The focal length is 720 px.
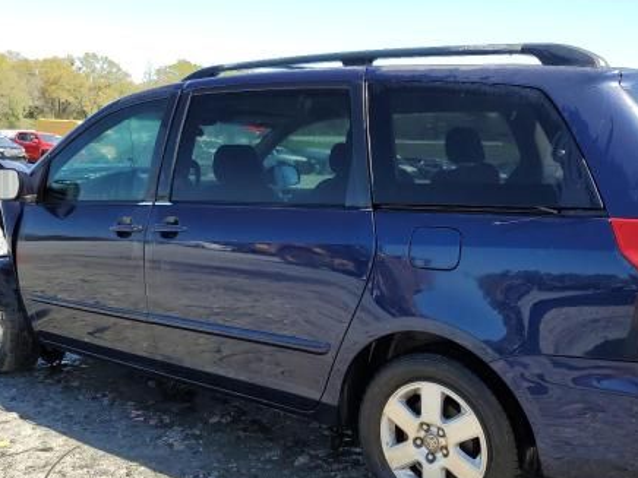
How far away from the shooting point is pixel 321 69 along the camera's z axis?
338cm

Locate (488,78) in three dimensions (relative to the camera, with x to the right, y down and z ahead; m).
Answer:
(0.66, -0.63, 2.78)

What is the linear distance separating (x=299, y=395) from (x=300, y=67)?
158 centimetres

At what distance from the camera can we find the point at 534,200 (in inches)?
101

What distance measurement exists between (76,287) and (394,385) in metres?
2.13

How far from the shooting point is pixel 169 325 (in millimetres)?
3665

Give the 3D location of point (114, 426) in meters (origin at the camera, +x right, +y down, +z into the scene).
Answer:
(-1.10, 1.02, 3.94)

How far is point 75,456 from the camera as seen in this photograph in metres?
3.56

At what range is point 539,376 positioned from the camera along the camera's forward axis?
247 centimetres

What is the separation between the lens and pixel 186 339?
361 centimetres

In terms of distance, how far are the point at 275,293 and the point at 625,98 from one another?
1625mm

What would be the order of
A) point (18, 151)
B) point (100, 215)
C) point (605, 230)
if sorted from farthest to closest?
point (18, 151), point (100, 215), point (605, 230)

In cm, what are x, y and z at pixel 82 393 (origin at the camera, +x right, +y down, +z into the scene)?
(-143, 95, 444)

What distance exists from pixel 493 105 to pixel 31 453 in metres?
2.75

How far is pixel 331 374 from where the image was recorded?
3.06 m

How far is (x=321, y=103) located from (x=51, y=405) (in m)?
2.43

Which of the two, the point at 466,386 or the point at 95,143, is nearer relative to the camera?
the point at 466,386

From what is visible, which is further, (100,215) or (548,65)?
(100,215)

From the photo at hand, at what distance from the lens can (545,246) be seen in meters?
2.45

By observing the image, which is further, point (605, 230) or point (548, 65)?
point (548, 65)

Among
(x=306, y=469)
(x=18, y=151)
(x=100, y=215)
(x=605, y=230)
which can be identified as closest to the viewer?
(x=605, y=230)

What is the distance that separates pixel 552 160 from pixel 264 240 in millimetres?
1303

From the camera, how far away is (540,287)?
2.45 metres
